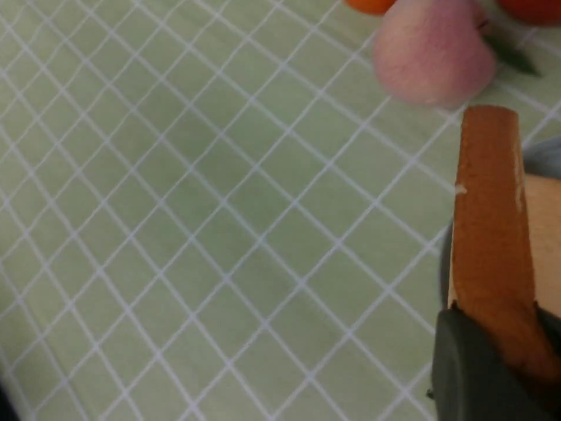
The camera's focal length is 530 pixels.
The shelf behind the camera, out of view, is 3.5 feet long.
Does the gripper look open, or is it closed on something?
It looks closed around a long orange-brown object.
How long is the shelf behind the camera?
The shelf is 3.5 feet long.
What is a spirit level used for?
It is used to check whether a surface is perfectly horizontal or vertical.
The spot at pixel (153, 321) and the spot at (488, 205): which is further from the camera?
the spot at pixel (153, 321)
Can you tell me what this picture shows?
A dark gripper holds a long orange-brown object over a green cloth with a white grid pattern, with a pinkish peach-like fruit and other red and orange items near the top.
